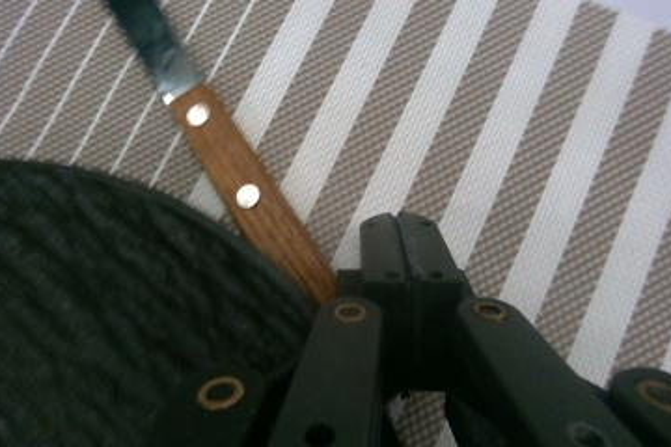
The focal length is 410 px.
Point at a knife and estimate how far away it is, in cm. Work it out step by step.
Position in the image: (233, 176)
Endpoints: (200, 160), (241, 134)
Apparent size = √((241 − 200)² + (160 − 134)²) = 49 px
Real size ≈ 1.3 cm
Distance = focal length × real size ÷ apparent size = 410 × 1.3 ÷ 49 = 10.9 cm
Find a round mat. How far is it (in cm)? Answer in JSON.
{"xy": [103, 308], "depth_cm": 9.8}
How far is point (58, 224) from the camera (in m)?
0.10
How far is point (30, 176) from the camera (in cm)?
9.4
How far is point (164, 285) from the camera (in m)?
0.10
